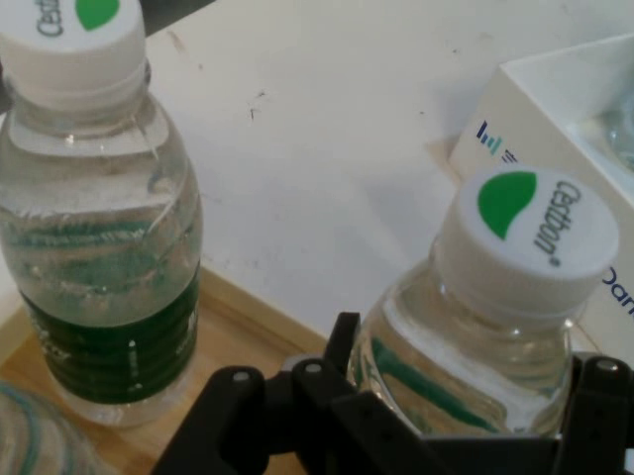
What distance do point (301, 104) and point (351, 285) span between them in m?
0.15

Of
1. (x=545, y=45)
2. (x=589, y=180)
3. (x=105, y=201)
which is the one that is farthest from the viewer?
(x=545, y=45)

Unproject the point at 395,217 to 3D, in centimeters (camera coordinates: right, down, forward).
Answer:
(4.9, -1.2, 37.3)

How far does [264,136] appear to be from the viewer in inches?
15.66

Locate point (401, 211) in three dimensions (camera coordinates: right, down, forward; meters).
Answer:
(0.053, -0.016, 0.377)

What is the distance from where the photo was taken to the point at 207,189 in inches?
14.25

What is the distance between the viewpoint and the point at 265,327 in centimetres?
30.9

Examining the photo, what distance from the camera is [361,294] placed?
0.33 m

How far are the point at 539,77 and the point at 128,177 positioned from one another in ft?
0.94

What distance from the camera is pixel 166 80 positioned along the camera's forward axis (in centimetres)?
41.5

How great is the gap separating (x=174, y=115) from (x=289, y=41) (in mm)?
123

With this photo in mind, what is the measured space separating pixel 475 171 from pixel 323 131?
0.343 feet

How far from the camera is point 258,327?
0.31 m

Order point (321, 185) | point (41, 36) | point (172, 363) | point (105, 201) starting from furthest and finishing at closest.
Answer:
point (321, 185) → point (172, 363) → point (105, 201) → point (41, 36)

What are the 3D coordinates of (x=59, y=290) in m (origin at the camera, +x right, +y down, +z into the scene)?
(-0.076, 0.016, 0.179)

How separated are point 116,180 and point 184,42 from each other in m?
0.32

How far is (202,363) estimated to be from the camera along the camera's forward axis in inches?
11.53

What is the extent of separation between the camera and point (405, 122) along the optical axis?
0.43 metres

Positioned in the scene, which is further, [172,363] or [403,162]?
[403,162]

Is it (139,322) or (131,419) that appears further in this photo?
(131,419)

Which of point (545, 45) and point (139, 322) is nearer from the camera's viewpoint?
point (139, 322)

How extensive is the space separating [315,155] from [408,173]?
63 mm

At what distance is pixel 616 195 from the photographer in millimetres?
300
